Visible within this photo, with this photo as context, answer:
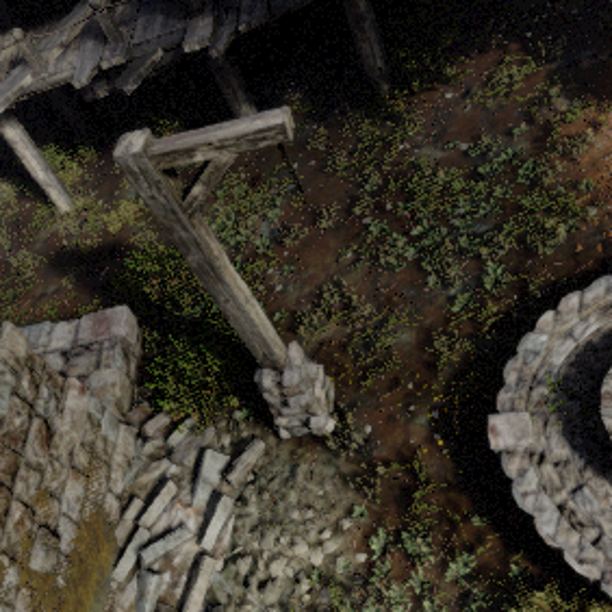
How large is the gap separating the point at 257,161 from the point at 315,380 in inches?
211

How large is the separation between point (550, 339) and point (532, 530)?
2.13m

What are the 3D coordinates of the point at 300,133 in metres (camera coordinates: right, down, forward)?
(-0.16, -3.12, 12.76)

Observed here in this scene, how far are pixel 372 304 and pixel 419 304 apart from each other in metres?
0.68

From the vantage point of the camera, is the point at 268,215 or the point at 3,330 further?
the point at 268,215

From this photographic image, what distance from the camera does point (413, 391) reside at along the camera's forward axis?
9.06 m

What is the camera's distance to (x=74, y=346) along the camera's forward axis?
10.8m

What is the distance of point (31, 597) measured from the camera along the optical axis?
22.7ft

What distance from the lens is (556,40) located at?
1169 cm

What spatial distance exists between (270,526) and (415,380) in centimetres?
262

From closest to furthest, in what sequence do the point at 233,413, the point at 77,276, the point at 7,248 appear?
1. the point at 233,413
2. the point at 77,276
3. the point at 7,248

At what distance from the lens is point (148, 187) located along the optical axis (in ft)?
19.9

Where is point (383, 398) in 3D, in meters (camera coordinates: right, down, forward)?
(0.96, 1.21, 9.16)

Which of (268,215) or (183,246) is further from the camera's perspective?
(268,215)

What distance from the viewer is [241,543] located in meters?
8.69

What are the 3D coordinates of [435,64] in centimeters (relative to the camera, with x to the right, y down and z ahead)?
(217, -418, 1245)

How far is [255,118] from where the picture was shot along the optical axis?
18.4 feet

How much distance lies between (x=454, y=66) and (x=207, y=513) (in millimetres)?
8273

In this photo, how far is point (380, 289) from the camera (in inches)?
398

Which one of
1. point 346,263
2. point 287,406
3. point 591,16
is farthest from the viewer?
point 591,16

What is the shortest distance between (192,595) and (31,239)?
8649 mm

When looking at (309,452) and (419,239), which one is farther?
(419,239)

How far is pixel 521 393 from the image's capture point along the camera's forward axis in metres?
7.99
